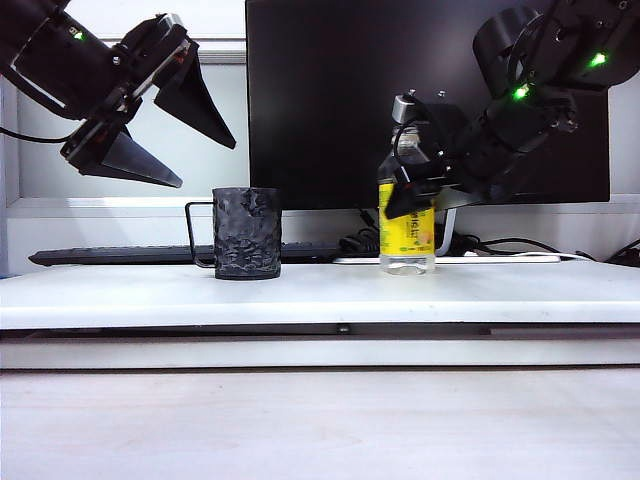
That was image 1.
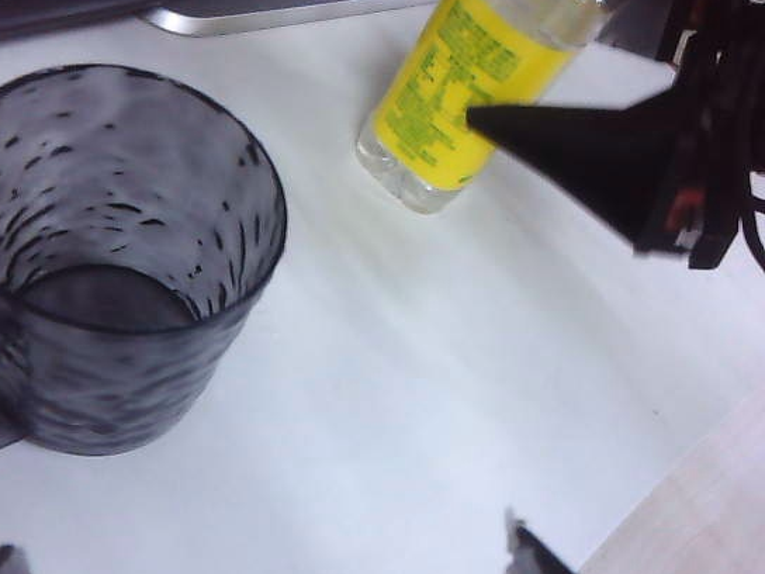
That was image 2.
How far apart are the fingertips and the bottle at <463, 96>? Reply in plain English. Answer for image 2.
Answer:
I estimate 21.4 cm.
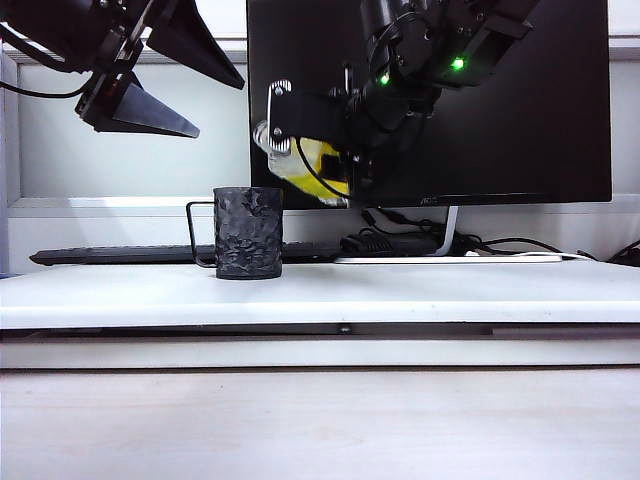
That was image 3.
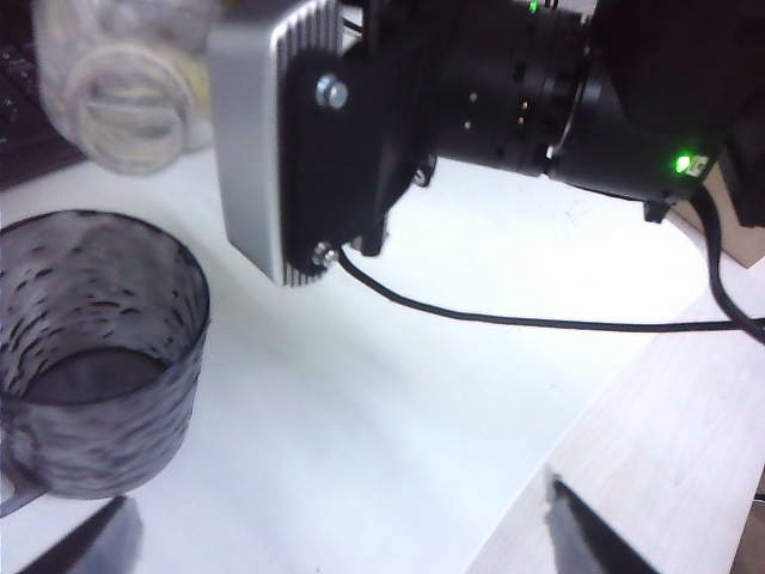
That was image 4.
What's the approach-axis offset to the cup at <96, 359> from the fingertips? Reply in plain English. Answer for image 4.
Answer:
Estimated 14.7 cm.
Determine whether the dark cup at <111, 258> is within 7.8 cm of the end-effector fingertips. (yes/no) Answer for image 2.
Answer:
No.
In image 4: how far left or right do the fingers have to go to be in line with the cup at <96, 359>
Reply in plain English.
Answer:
13.5 cm to the left, more or less.
